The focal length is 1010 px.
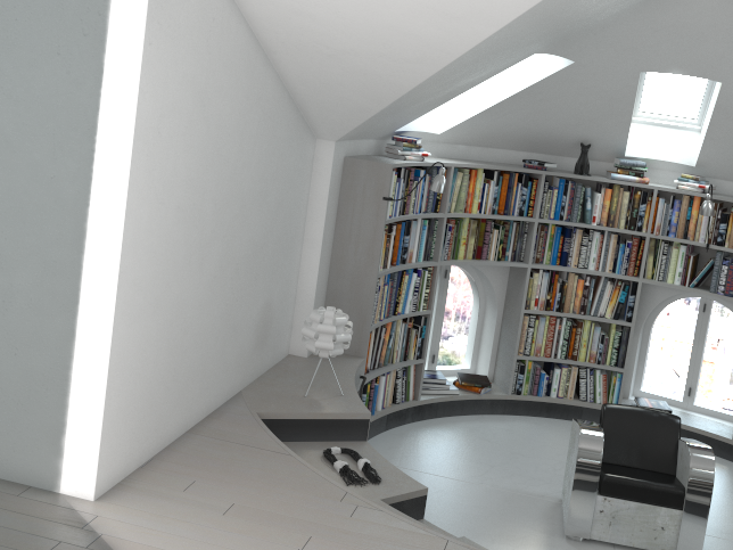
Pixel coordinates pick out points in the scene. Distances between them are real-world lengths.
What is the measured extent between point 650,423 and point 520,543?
1.22m

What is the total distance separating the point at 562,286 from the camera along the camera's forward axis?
27.4 ft

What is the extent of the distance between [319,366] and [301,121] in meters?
1.64

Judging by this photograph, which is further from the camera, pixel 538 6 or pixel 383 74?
pixel 383 74

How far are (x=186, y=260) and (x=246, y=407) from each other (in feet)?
4.06

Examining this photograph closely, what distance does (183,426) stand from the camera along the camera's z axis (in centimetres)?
528

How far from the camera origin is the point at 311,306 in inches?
269

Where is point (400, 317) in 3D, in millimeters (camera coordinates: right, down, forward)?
(251, 308, 7533)

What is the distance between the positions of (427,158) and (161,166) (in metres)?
3.56

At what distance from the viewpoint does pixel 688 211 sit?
809 centimetres

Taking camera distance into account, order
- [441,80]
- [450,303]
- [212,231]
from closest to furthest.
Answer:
[212,231], [441,80], [450,303]

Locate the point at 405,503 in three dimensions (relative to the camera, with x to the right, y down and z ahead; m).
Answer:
(0.21, 1.19, 5.39)

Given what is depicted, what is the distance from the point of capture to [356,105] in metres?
5.87

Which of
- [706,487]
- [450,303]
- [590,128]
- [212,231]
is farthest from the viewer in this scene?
[450,303]

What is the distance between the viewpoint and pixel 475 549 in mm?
4452

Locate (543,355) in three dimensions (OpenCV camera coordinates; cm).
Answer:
(148, 67, 849)

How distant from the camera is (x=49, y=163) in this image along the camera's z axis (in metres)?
4.23

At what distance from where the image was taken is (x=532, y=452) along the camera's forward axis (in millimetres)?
7701

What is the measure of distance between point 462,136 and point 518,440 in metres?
2.41

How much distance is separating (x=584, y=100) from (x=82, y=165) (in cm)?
449

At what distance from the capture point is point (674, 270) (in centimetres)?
822

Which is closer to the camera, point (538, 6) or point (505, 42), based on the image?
point (538, 6)
